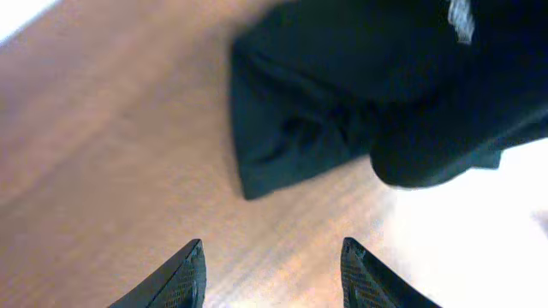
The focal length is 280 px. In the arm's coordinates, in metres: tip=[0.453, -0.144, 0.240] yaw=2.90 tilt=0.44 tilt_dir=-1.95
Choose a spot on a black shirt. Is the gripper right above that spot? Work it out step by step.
Black shirt: pixel (343, 102)
Spot straight below the gripper: (260, 177)
Error right in the picture ≈ 0.103 m
Error up in the picture ≈ 0.096 m
Picture right, in the arm's axes = (cos(yaw), sin(yaw)) = (cos(2.90), sin(2.90)) = (-0.971, 0.239)
Picture up, in the arm's axes = (-sin(yaw), cos(yaw)) = (-0.239, -0.971)
Move = error right · picture right + error up · picture up = 0.103 · (-0.971, 0.239) + 0.096 · (-0.239, -0.971) = (-0.123, -0.069) m
Target = tip + move = (0.453, -0.144) + (-0.123, -0.069) = (0.330, -0.213) m
Length of the move = √((-0.123)² + (-0.069)²) = 0.141 m
Lined up (within 0.02 m)? 0.141 ≥ 0.02, so no
